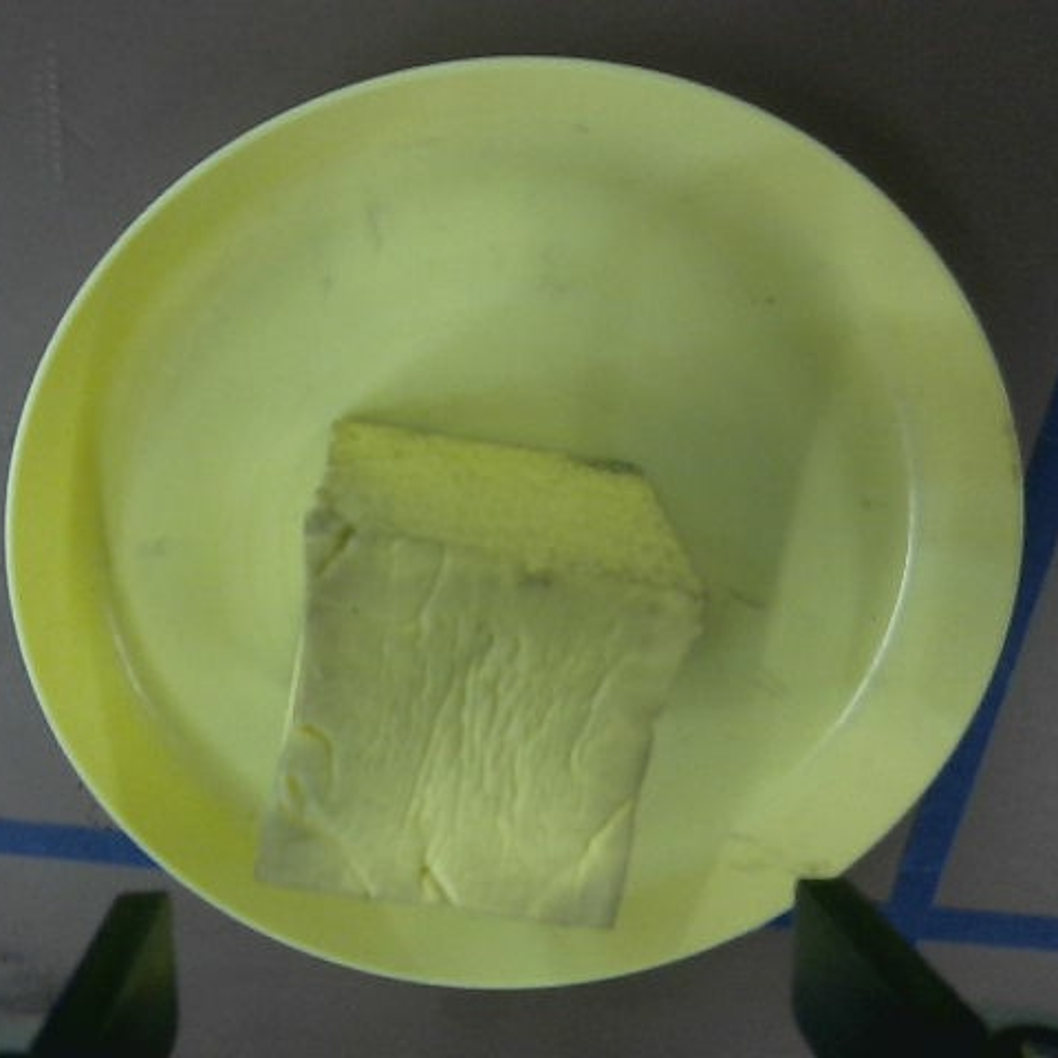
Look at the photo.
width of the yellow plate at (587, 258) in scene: 18.4 cm
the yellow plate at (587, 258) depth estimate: 18.3 cm
